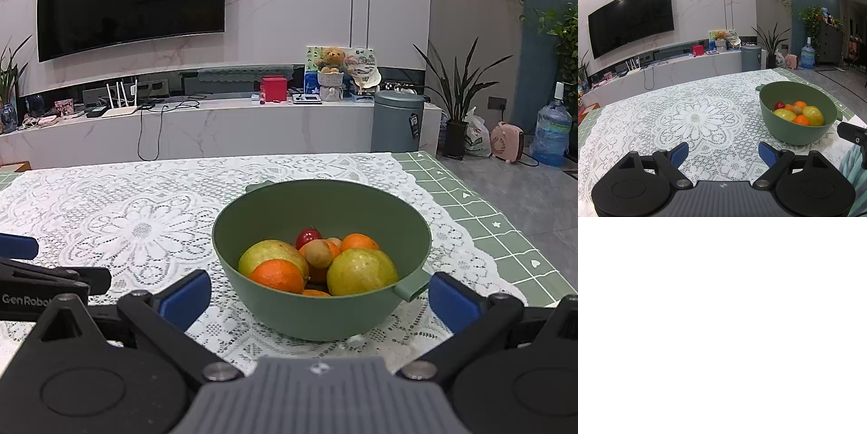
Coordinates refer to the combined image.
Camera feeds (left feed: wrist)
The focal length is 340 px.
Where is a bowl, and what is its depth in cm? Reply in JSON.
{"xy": [321, 314], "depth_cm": 23.3}
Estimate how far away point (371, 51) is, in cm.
185.4
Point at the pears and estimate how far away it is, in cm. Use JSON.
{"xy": [363, 272], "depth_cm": 28.6}
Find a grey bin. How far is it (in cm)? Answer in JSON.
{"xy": [395, 121], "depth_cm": 156.5}
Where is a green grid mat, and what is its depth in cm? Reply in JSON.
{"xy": [498, 223], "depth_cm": 47.4}
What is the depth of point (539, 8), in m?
1.825
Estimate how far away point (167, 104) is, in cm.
170.4
